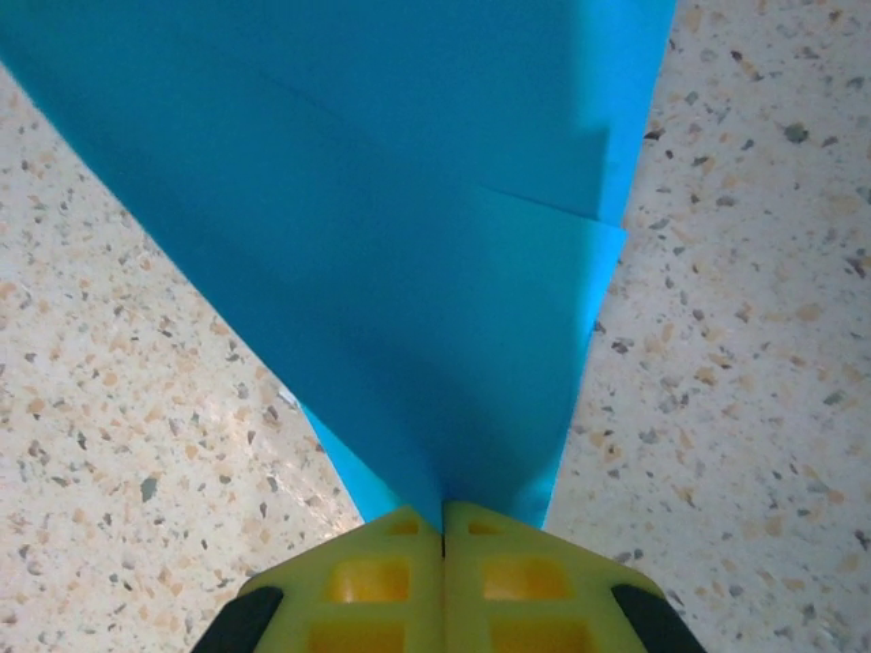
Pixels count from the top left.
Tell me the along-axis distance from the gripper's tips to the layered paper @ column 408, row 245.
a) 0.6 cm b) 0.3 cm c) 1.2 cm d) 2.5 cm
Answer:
d) 2.5 cm
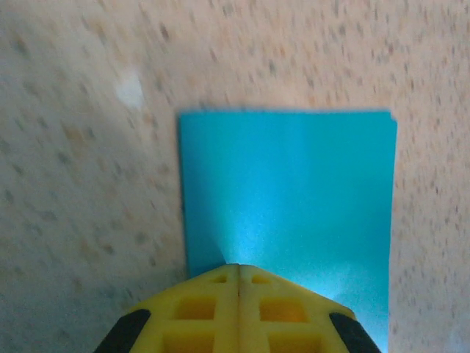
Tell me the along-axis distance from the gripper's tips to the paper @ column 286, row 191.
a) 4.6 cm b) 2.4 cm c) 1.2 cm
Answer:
b) 2.4 cm
